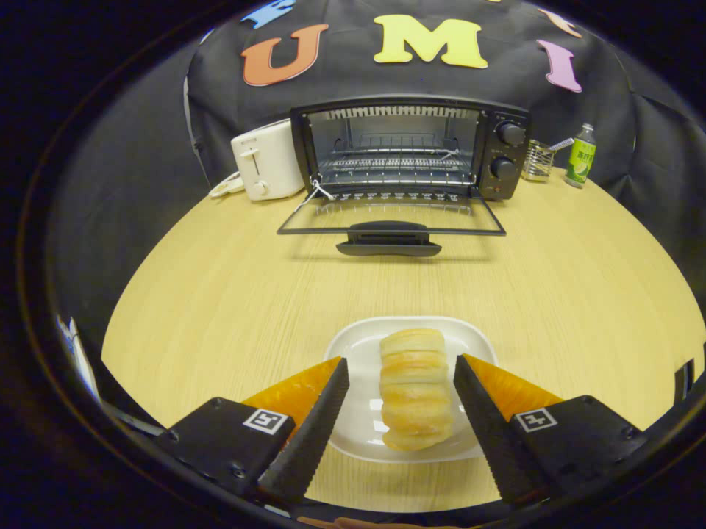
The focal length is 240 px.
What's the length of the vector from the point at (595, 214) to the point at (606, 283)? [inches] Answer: 9.5 in or so.
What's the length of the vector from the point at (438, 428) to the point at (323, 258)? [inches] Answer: 9.1 in or so.
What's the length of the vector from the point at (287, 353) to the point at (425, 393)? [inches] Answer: 4.9 in or so.
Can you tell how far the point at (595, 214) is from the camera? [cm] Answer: 28.9 cm.
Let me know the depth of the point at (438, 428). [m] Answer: I'd say 0.102 m.
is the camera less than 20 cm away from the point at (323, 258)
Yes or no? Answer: no
